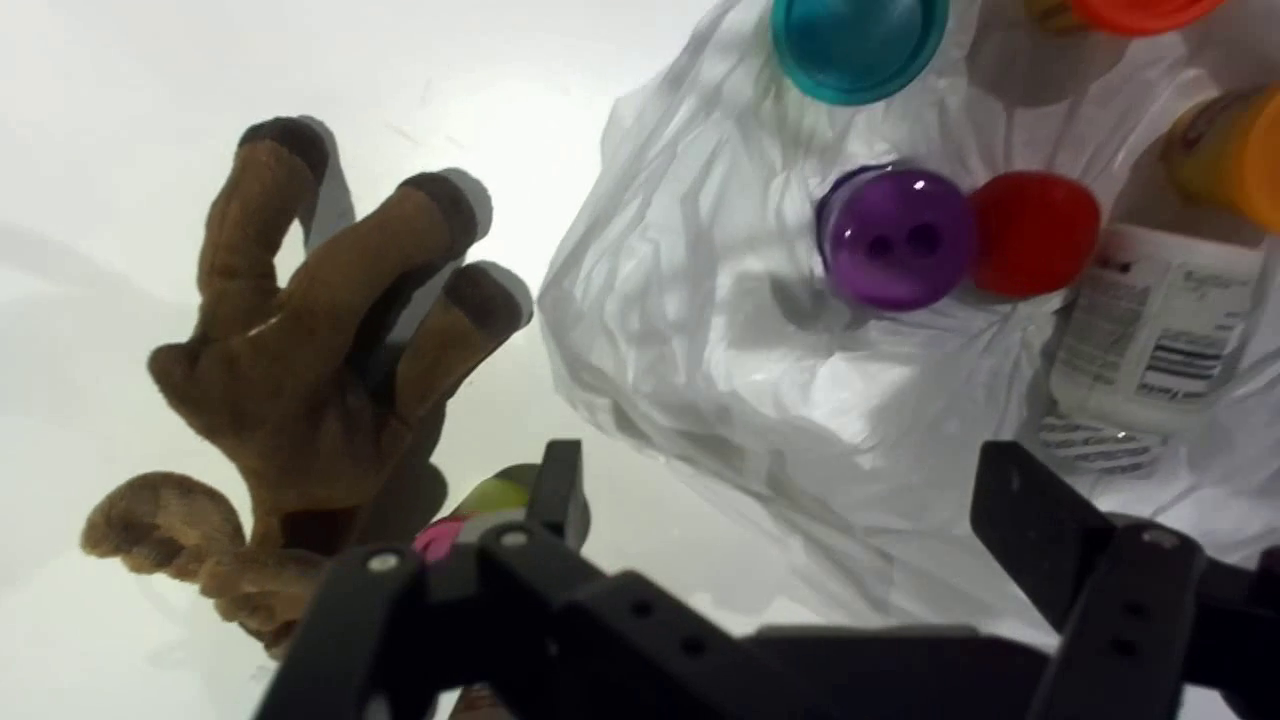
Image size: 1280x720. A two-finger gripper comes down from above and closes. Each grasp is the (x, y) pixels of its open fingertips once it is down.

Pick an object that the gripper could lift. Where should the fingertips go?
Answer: [[836, 320], [932, 140]]

